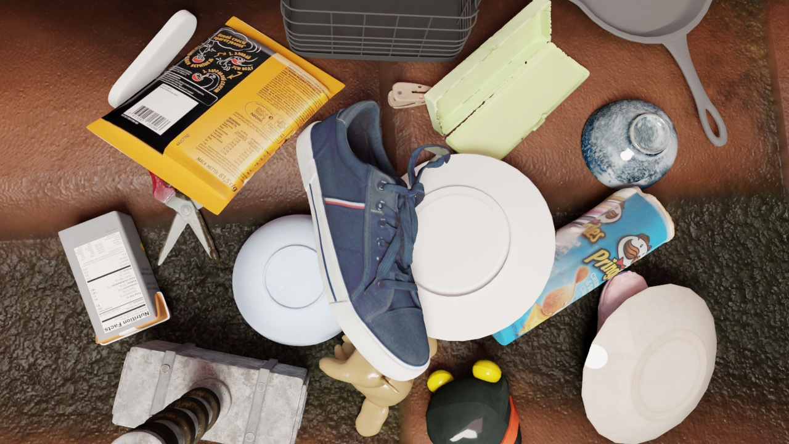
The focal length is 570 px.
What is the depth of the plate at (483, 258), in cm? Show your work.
Edges: (473, 153), (473, 340)
True size parallel to the image plane ≈ 20.1 cm
Size in pixels = 340 - 153 = 187 px
Distance = focal length × true size / size in pixels = 570 × 20.1 / 187 = 61.3 cm
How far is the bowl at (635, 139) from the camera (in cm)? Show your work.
Edges: (581, 143), (677, 143)
True size parallel to the image plane ≈ 11.4 cm
Size in pixels = 677 - 581 = 96 px
Distance = focal length × true size / size in pixels = 570 × 11.4 / 96 = 67.7 cm
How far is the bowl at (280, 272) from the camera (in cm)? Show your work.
Edges: (267, 222), (301, 346)
True size parallel to the image plane ≈ 13.8 cm
Size in pixels = √((301 - 267)² + (346 - 222)²) = 129 px
Distance = focal length × true size / size in pixels = 570 × 13.8 / 129 = 61.0 cm
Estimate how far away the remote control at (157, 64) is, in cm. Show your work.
Edges: (192, 14), (113, 107)
True size parallel to the image plane ≈ 13.7 cm
Size in pixels = √((192 - 113)² + (107 - 14)²) = 122 px
Distance = focal length × true size / size in pixels = 570 × 13.7 / 122 = 64.0 cm
